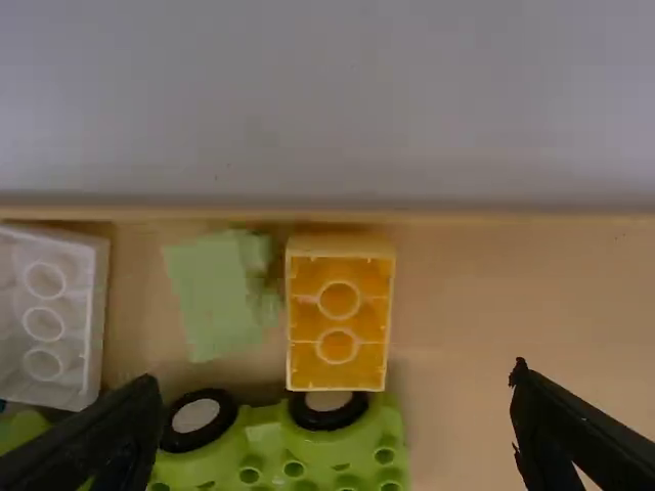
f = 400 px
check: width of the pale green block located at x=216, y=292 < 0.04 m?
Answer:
yes
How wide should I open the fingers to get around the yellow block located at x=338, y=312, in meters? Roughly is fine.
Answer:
About 0.03 m, judging by the image.
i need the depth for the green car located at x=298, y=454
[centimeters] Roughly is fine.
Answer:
That's 14 cm.
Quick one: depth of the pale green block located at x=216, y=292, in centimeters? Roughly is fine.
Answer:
13 cm.
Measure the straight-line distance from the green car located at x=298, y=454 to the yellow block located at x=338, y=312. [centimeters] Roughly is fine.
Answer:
~6 cm
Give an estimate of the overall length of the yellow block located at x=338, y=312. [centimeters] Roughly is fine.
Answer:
It's about 5 cm long.
